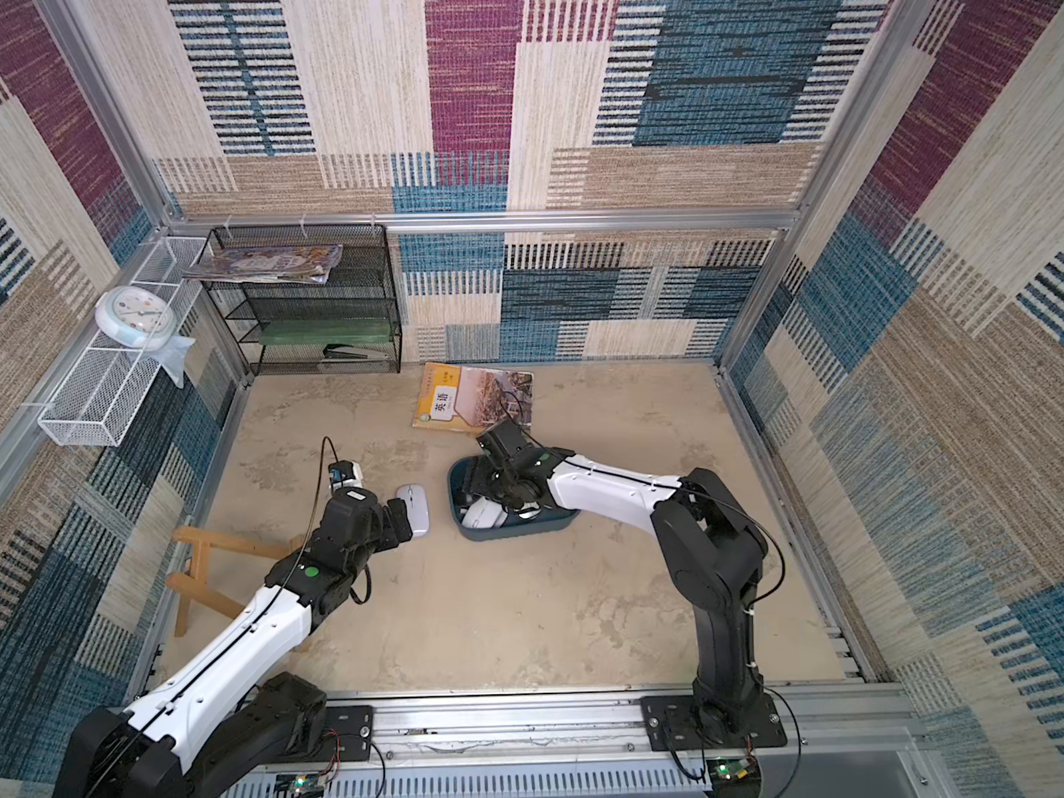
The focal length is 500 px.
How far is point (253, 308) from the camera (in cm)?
109.4
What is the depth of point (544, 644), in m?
0.831
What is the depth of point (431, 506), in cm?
97.7
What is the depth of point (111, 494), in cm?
80.8
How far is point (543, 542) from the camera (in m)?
0.943
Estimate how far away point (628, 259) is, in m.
1.054
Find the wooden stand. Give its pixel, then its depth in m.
(194, 583), 0.685 m
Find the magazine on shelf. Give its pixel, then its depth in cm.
(311, 263), 88.7 cm
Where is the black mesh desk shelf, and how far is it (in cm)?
(290, 298), 110.7 cm
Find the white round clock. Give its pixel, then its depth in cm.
(130, 316), 76.1 cm
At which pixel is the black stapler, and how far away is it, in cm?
(332, 351), 111.4 cm
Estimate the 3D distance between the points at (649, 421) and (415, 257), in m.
0.616
